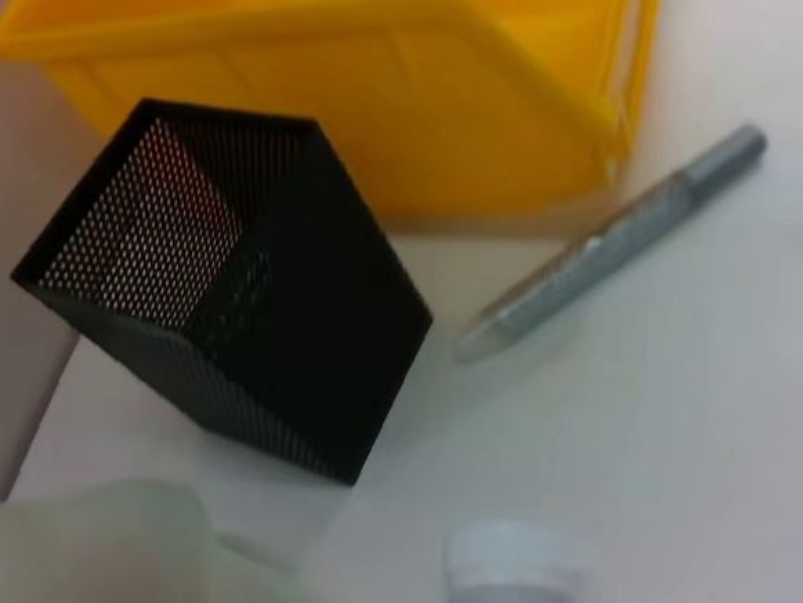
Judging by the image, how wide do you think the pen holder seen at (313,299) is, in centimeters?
12.8cm

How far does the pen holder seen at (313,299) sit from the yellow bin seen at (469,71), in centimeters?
8.4cm

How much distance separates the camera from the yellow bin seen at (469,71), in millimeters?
257mm

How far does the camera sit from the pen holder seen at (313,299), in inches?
9.8in

